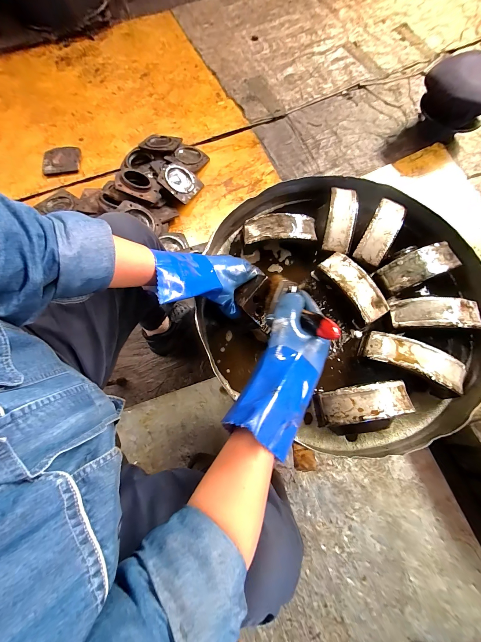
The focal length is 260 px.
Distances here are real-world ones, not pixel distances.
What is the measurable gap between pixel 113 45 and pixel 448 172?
2.39m

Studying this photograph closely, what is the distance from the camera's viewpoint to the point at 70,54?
71.09 inches

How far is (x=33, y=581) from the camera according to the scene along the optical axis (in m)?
0.16

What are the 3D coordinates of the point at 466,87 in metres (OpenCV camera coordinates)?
(0.896, -0.925, 1.013)

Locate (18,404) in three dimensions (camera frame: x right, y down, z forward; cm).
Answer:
(-19.0, 7.2, 22.0)

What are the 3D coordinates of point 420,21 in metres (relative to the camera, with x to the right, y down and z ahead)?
(1.141, -1.898, 1.619)

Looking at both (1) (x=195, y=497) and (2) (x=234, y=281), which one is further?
(2) (x=234, y=281)

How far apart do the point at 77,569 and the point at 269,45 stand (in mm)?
2437

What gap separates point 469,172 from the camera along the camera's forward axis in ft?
3.79

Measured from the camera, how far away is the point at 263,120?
4.319ft

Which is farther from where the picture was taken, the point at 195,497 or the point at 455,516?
the point at 455,516

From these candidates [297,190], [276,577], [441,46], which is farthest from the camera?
[441,46]

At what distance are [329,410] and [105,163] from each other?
1.49 meters

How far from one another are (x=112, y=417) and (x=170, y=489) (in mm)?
132

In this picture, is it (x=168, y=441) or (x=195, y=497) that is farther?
(x=168, y=441)

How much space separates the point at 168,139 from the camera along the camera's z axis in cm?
127.0

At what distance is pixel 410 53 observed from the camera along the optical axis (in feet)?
4.90

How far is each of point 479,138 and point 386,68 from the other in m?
0.69

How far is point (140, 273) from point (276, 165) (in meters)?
1.12

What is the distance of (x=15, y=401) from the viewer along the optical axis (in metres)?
0.22

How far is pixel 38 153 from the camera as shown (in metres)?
1.32

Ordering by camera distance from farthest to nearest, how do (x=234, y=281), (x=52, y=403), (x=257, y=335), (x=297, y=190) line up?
(x=297, y=190) → (x=257, y=335) → (x=234, y=281) → (x=52, y=403)

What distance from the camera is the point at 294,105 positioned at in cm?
133.7
